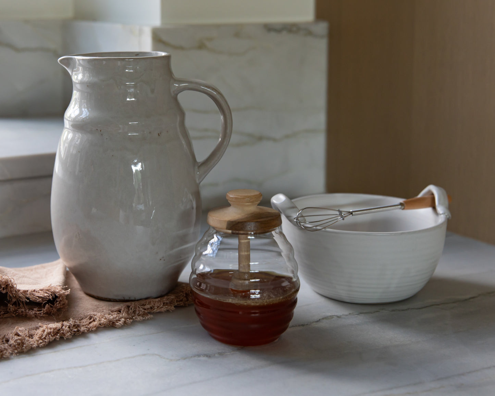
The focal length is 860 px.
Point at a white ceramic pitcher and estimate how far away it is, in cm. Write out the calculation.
Position in the image: (128, 174)
Edge pixels: (122, 299), (136, 52)
Size in pixels = √((136 − 122)² + (299 − 52)²) = 247 px
True size ≈ 24.2 cm
Distance = focal length × true size ÷ size in pixels = 860 × 24.2 ÷ 247 = 84.3 cm
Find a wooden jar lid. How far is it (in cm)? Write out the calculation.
Position in the image: (244, 214)
Edge pixels: (208, 213), (280, 215)
Size in pixels = √((280 − 208)² + (215 − 213)²) = 72 px
True size ≈ 6.5 cm
Distance = focal length × true size ÷ size in pixels = 860 × 6.5 ÷ 72 = 77.6 cm
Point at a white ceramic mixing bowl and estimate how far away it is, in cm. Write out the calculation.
Position in the image: (367, 248)
Edge pixels: (289, 241), (441, 254)
Size in pixels = √((441 − 289)² + (254 − 241)²) = 153 px
True size ≈ 15.1 cm
Distance = focal length × true size ÷ size in pixels = 860 × 15.1 ÷ 153 = 84.9 cm
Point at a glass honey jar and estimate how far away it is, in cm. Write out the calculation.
Position in the image: (244, 272)
Edge pixels: (241, 189), (246, 344)
Size in pixels = √((246 − 241)² + (344 − 189)²) = 155 px
True size ≈ 14.2 cm
Distance = focal length × true size ÷ size in pixels = 860 × 14.2 ÷ 155 = 78.8 cm
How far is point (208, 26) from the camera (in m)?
1.15
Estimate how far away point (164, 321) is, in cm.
85.4
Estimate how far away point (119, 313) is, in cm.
85.1
